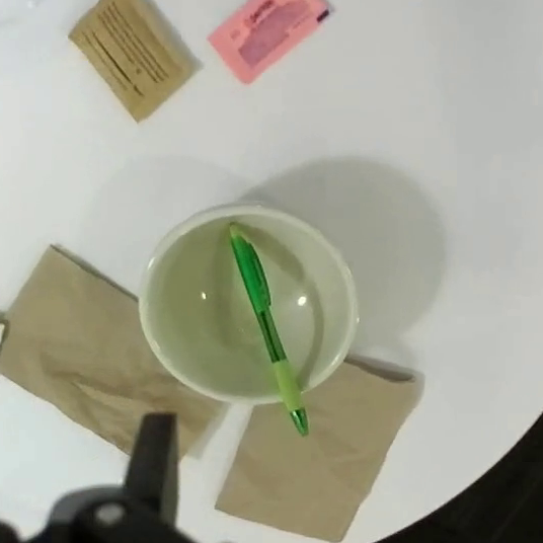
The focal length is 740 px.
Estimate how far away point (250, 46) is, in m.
0.429
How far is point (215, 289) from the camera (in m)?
0.495
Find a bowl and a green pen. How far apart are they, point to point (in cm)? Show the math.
Bowl: at (196, 309), depth: about 49.4 cm
Green pen: at (245, 253), depth: about 47.3 cm
Offset in the image plane: about 4.7 cm
Depth offset = 49.4 - 47.3 = 2.1 cm
Distance = sqrt(offset in the image plane^2 + depth offset^2) = sqrt(4.7^2 + 2.1^2) = 5.1 cm
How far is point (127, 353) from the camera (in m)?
0.525
